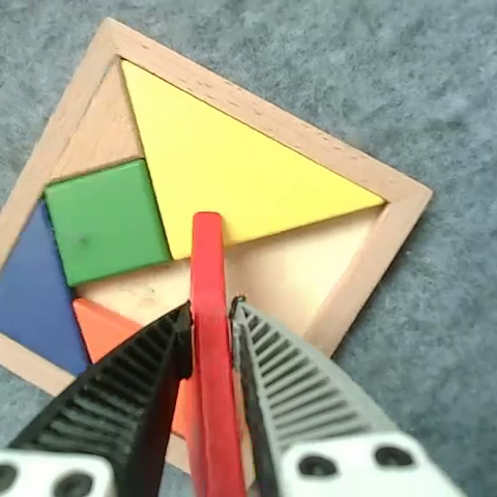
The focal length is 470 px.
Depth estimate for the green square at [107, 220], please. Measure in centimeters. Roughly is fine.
It's about 15 centimeters away.
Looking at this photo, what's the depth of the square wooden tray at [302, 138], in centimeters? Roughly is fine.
Close to 15 centimeters.
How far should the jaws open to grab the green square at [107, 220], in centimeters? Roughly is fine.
About 4 centimeters, judging by the image.
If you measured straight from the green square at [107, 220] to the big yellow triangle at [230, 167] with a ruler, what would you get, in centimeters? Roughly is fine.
Close to 4 centimeters.
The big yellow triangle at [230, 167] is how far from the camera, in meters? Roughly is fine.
About 0.15 meters.
